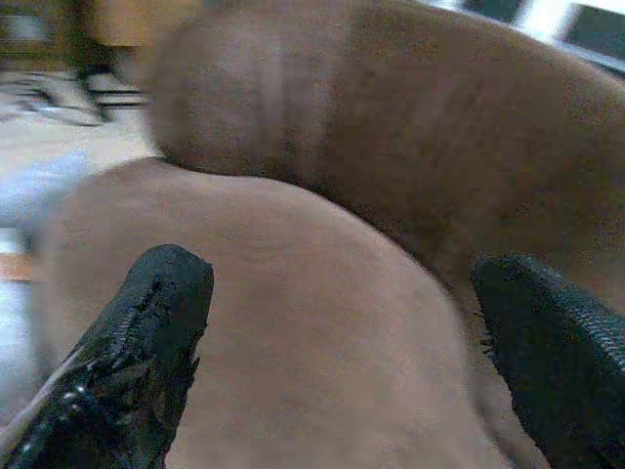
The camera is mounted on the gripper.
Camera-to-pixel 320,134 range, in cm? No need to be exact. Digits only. 72
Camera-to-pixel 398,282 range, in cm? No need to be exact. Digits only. 60
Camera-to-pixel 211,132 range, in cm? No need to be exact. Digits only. 69
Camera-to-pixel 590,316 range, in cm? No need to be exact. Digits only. 7
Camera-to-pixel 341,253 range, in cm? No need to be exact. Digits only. 60
